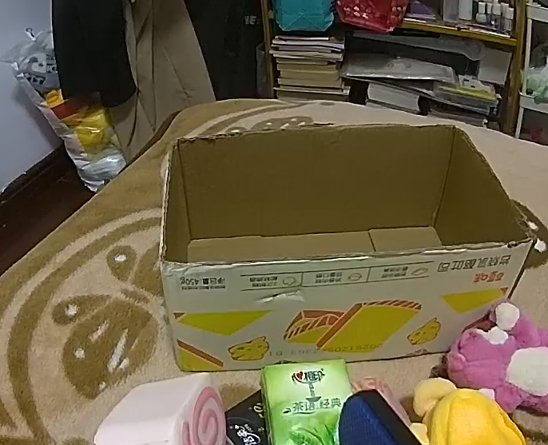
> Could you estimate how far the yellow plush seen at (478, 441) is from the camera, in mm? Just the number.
250
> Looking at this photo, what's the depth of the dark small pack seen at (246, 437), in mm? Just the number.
282
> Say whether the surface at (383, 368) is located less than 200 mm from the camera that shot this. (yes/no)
no
